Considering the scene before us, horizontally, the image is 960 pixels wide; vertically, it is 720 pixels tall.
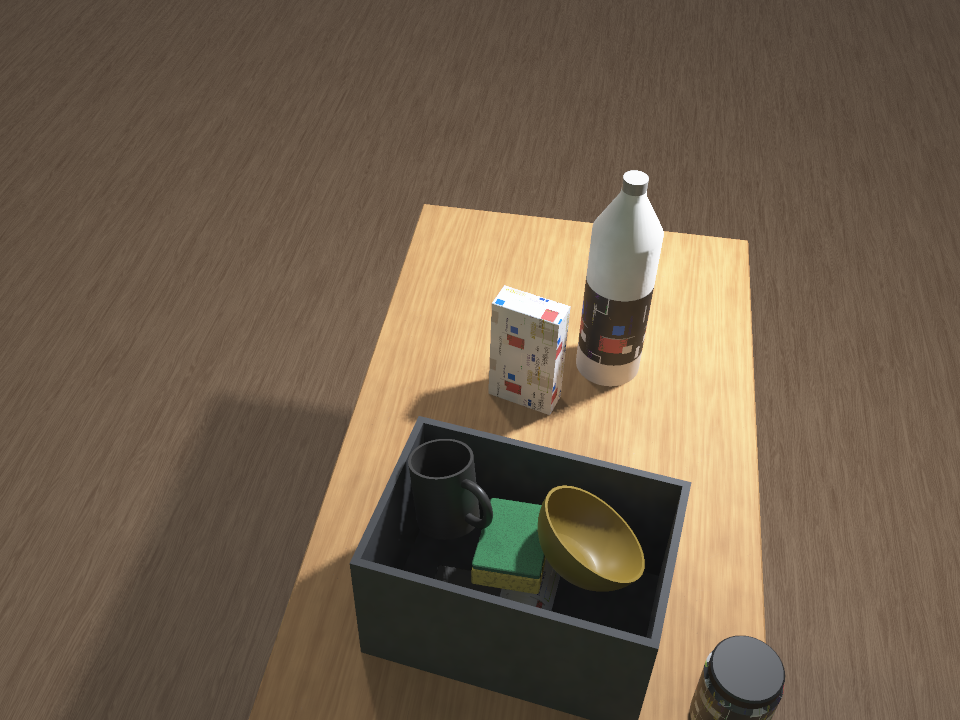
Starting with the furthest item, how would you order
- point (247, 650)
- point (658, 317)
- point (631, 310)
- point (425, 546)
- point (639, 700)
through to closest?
point (247, 650)
point (658, 317)
point (631, 310)
point (425, 546)
point (639, 700)

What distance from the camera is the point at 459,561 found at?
1169 mm

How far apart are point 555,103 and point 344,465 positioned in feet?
7.71

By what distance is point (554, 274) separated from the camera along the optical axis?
5.062 feet

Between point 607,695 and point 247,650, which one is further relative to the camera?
point 247,650

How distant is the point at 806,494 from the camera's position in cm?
221.7

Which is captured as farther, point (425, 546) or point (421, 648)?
point (425, 546)

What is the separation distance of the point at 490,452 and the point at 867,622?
4.086ft

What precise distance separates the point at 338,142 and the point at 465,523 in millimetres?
2323

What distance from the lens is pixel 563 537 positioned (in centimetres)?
104.6

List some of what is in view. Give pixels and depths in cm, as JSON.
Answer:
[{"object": "mug", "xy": [448, 495], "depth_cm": 102.4}, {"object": "bowl", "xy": [588, 541], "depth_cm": 105.6}]

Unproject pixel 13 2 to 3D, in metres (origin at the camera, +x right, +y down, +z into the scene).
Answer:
(-1.759, -1.348, 3.797)

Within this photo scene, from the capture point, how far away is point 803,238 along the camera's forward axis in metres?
2.87

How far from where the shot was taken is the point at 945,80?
3517 millimetres

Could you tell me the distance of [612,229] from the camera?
3.980ft

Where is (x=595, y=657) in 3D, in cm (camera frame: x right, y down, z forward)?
(10.9, 28.1, 95.2)

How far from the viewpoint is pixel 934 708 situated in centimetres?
186.9

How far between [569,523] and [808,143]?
2.52 metres
